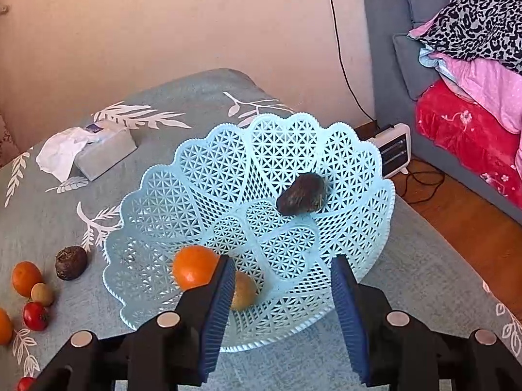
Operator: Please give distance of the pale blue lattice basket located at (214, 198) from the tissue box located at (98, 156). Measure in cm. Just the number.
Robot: 22.5
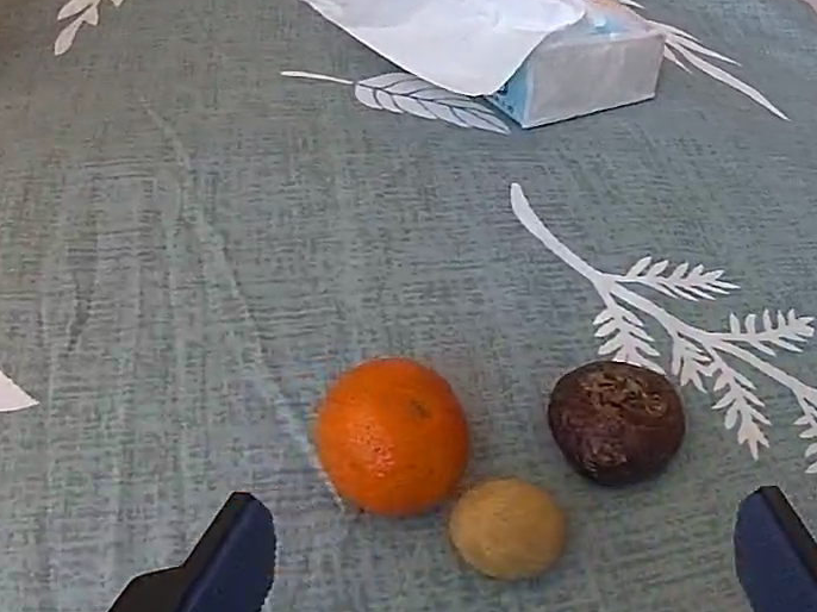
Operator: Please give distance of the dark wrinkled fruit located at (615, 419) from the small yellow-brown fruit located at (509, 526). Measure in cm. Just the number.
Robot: 4.5
